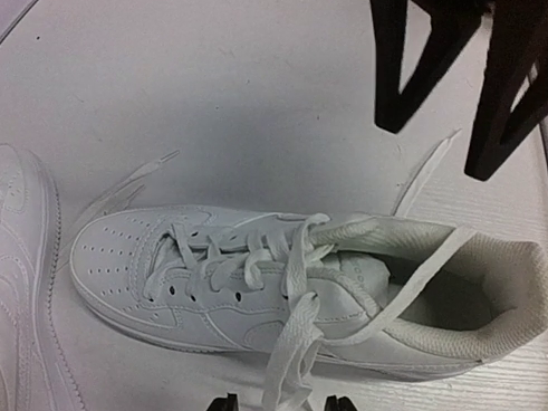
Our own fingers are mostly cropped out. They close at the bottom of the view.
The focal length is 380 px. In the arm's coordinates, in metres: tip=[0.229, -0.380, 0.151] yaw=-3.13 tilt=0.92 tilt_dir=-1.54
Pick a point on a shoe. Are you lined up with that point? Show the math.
Shoe: pixel (402, 297)
Where the gripper would land if lowered vertically: (292, 404)
Error right in the image ≈ 0.047 m
Error up in the image ≈ 0.043 m
Image right, in the arm's axes = (cos(yaw), sin(yaw)) = (cos(-3.13), sin(-3.13)) = (-1.000, -0.012)
Image up, in the arm's axes = (-sin(yaw), cos(yaw)) = (0.012, -1.000)
Move = error right · image right + error up · image up = 0.047 · (-1.000, -0.012) + 0.043 · (0.012, -1.000) = (-0.046, -0.044) m
Target = tip + move = (0.229, -0.380) + (-0.046, -0.044) = (0.183, -0.424) m
Distance to move = √((-0.046)² + (-0.044)²) = 0.064 m
Lined up (within 0.02 m)? 0.064 ≥ 0.02, so no
